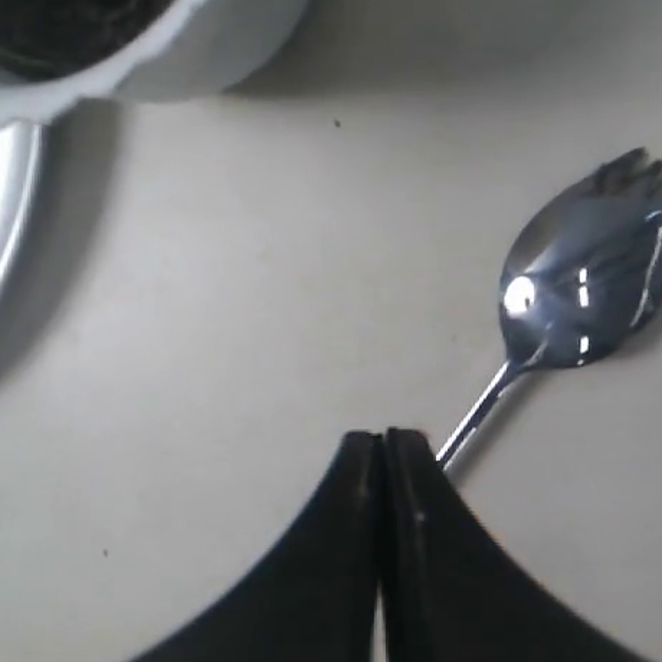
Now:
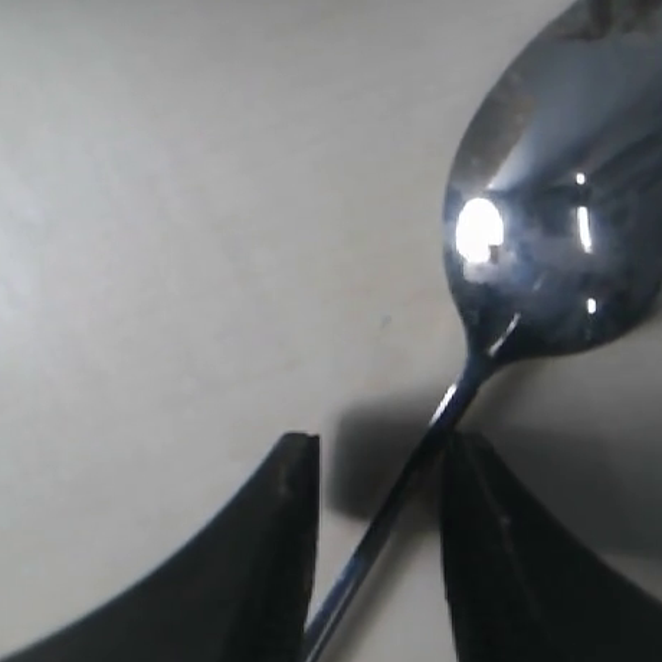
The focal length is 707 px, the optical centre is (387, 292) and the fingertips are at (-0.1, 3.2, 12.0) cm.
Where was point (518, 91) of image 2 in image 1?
[550, 220]
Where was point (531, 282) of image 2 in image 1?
[546, 323]
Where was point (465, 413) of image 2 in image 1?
[499, 398]
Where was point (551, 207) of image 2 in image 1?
[564, 285]
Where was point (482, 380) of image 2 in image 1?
[512, 379]
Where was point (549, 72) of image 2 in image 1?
[571, 212]
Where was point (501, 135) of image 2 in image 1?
[537, 243]
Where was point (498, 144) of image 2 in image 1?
[535, 248]
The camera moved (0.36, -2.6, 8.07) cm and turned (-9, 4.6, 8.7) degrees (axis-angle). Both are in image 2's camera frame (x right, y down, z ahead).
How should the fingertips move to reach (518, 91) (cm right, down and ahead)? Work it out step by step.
Same point in image 1: (550, 220)
Lens distortion: small
With the camera's turn undone = (550, 220) rotated by (9, -4.6, -8.7) degrees = (474, 87)
Disparity in x = 474 - 518 = -44 px
Pixels from centre = 474 - 387 = 87 px
Depth = (focal length × move right - pixels from centre × move ahead) / disparity = (707 × 0.36 - 87 × 8.07) / (-44) = (254.52 - 702.09) / (-44) = -447.57 / (-44) = 10.2 cm
Right of the camera = (x - centre x) × depth / focal length = (518 - 387) × 10.2 / 707 = 1.9 cm
Down from the camera = (y - centre y) × depth / focal length = (91 - 292) × 10.2 / 707 = -2.9 cm
From the fingertips = (right, down, depth) - fingertips = (1.9, -2.9, 10.2) - (-0.1, 3.2, 12.0) = (2.0, -6.1, -1.8) cm
Between the fingers? no
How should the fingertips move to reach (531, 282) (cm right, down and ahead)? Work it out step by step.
Same point in image 1: (546, 323)
Lens distortion: small
With the camera's turn undone = (546, 323) rotated by (9, -4.6, -8.7) degrees = (483, 192)
Disparity in y = 192 - 282 = -90 px
Pixels from centre = 192 - 292 = -100 px
Depth = (focal length × move down - pixels from centre × move ahead) / disparity = (707 × (-2.6) - (-100) × 8.07) / (-90) = (-1838.2 - (-807)) / (-90) = -1031.2 / (-90) = 11.5 cm
Right of the camera = (x - centre x) × depth / focal length = (531 - 387) × 11.5 / 707 = 2.3 cm
Down from the camera = (y - centre y) × depth / focal length = (282 - 292) × 11.5 / 707 = -0.2 cm
From the fingertips = (right, down, depth) - fingertips = (2.3, -0.2, 11.5) - (-0.1, 3.2, 12.0) = (2.4, -3.4, -0.5) cm
Between the fingers? no
